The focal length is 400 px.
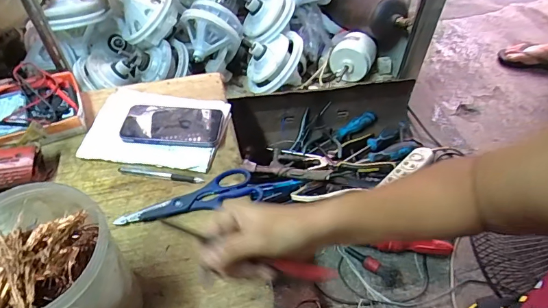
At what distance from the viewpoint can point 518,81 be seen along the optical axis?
1266 millimetres

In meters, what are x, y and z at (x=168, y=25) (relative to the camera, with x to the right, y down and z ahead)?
(-0.233, -0.283, 0.878)

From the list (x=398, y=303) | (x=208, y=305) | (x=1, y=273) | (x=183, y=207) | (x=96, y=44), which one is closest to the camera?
(x=1, y=273)

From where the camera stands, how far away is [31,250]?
15.04 inches

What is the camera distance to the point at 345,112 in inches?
37.83

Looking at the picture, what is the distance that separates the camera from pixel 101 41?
0.911 meters

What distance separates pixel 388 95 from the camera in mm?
947

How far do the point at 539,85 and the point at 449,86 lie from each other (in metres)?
0.276

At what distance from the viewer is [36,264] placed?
369 millimetres

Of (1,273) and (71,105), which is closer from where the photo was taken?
(1,273)

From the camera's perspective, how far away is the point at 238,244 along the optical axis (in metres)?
0.331

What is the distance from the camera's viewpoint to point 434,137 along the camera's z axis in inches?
43.96

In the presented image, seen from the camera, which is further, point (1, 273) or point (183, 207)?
point (183, 207)

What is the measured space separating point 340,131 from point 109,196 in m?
0.541

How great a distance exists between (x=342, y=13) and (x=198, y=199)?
0.707 m

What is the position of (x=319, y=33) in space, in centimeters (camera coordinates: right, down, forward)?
(11.4, -30.3, 100.0)

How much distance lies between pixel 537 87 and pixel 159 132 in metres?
1.181

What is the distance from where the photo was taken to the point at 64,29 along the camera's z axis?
84.3 centimetres

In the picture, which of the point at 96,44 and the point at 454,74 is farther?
the point at 454,74

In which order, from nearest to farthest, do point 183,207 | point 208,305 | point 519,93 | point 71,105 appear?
1. point 208,305
2. point 183,207
3. point 71,105
4. point 519,93

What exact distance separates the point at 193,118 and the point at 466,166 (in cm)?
43.0

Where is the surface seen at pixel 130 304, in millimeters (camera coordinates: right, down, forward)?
(-171, 180, 476)

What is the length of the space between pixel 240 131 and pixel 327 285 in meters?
0.386
